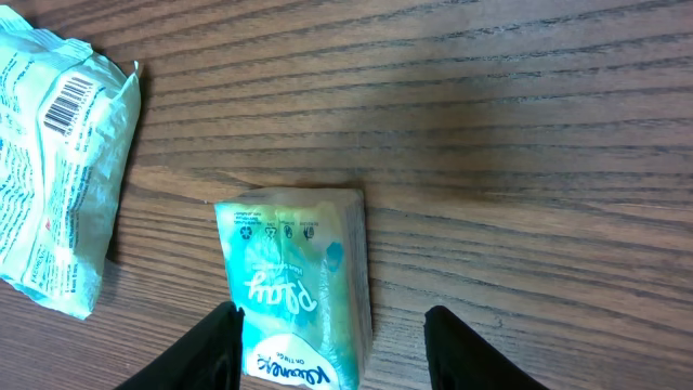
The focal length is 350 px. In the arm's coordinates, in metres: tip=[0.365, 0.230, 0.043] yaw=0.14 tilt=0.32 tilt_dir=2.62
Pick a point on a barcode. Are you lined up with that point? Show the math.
Barcode: at (61, 115)
Where the gripper would land: (370, 261)
Gap right in the picture ≈ -0.123 m
Gap up in the picture ≈ 0.054 m
Picture right, in the arm's axes = (cos(yaw), sin(yaw)) = (cos(0.14), sin(0.14)) = (0.990, 0.140)
Picture up, in the arm's axes = (-sin(yaw), cos(yaw)) = (-0.140, 0.990)
Move = gap right · picture right + gap up · picture up = -0.123 · (0.990, 0.140) + 0.054 · (-0.140, 0.990) = (-0.129, 0.036) m
New position = tip + move = (0.365, 0.230) + (-0.129, 0.036) = (0.236, 0.266) m
Length of the move = √((-0.129)² + 0.036²) = 0.134 m
Lined up (within 0.02 m)? 0.134 ≥ 0.02, so no
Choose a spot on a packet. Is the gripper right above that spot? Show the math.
Packet: at (68, 93)
Where the gripper would land: (370, 261)
Gap right in the picture ≈ -0.121 m
Gap up in the picture ≈ 0.063 m
Picture right, in the arm's axes = (cos(yaw), sin(yaw)) = (cos(0.14), sin(0.14)) = (0.990, 0.140)
Picture up, in the arm's axes = (-sin(yaw), cos(yaw)) = (-0.140, 0.990)
Move = gap right · picture right + gap up · picture up = -0.121 · (0.990, 0.140) + 0.063 · (-0.140, 0.990) = (-0.129, 0.045) m
New position = tip + move = (0.365, 0.230) + (-0.129, 0.045) = (0.236, 0.275) m
Length of the move = √((-0.129)² + 0.045²) = 0.137 m
Lined up (within 0.02 m)? 0.137 ≥ 0.02, so no
